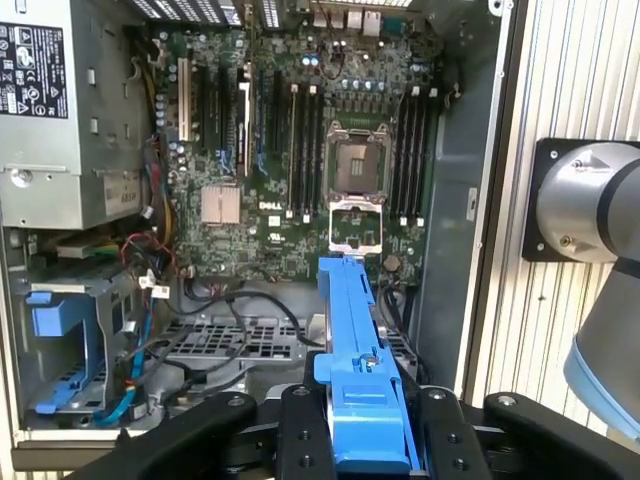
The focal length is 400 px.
Query: Can I get the width of the motherboard at (296, 130)? Tell me briefly.
Result: For the motherboard at (296, 130), the width is 316 mm.
